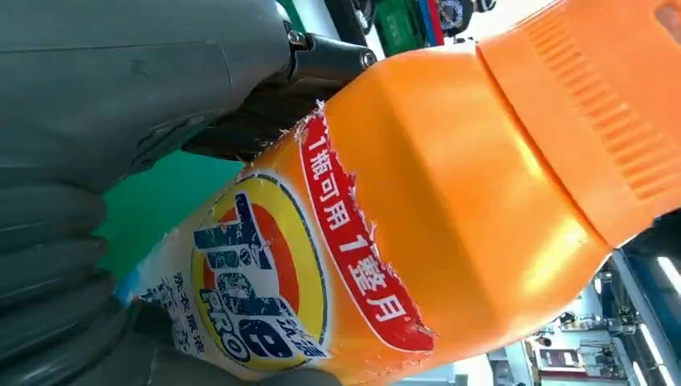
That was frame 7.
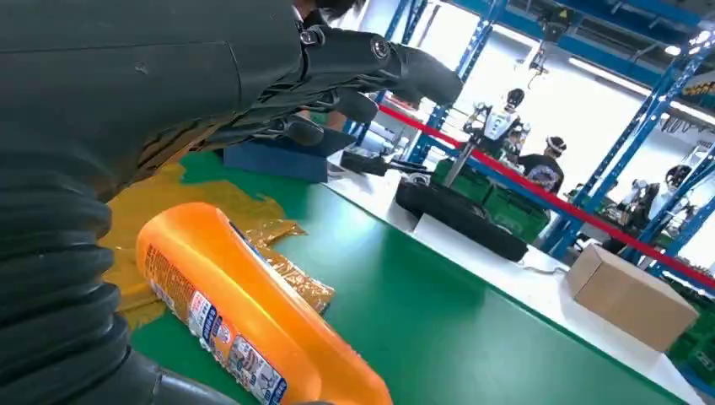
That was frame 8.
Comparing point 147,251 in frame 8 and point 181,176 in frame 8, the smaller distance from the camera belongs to point 147,251 in frame 8.
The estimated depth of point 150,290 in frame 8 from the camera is 30.2 centimetres.
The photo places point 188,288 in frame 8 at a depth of 27.0 centimetres.
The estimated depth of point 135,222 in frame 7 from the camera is 28.9 centimetres.
